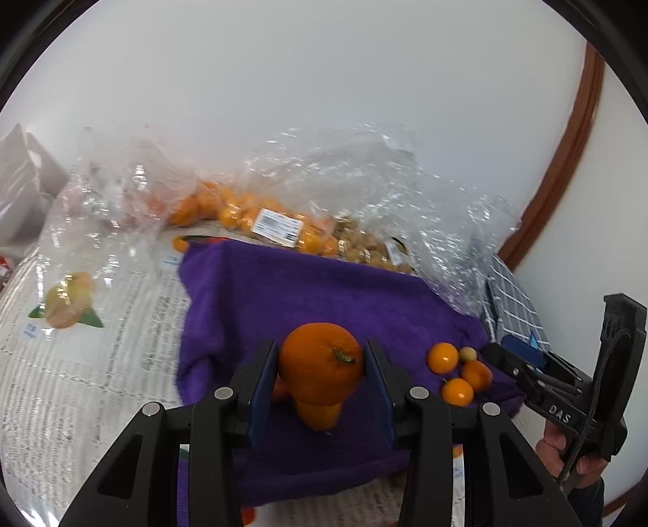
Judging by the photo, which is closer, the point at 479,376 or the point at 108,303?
the point at 108,303

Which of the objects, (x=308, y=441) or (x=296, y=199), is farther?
(x=296, y=199)

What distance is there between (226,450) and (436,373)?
235 mm

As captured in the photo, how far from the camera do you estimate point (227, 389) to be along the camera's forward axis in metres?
0.07

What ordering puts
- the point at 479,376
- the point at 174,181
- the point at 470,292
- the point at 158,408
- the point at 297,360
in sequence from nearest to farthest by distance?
1. the point at 158,408
2. the point at 297,360
3. the point at 479,376
4. the point at 174,181
5. the point at 470,292

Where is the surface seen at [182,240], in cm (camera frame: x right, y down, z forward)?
(-16.1, -2.9, 25.3)

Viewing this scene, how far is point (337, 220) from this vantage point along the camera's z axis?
14.48 inches

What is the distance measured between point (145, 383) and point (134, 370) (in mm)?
14

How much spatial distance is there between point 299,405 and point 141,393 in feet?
0.35

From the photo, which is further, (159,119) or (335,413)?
(159,119)

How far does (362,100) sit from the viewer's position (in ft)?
1.07

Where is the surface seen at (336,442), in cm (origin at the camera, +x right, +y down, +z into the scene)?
(0.9, 12.2, 14.1)

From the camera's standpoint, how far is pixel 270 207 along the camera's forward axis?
32.6 cm

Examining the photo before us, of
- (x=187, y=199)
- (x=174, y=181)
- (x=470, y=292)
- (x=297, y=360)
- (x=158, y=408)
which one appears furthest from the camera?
(x=470, y=292)

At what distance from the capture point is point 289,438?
0.437ft

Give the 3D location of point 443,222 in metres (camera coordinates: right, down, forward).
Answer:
(0.182, -0.065, 0.349)

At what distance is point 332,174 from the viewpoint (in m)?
0.36

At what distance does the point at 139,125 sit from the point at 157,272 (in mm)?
262

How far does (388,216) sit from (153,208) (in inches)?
12.14

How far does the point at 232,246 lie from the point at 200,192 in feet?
0.46

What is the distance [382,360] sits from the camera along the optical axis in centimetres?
9.5

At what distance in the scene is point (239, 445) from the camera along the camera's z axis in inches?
2.35

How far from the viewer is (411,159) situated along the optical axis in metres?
0.40
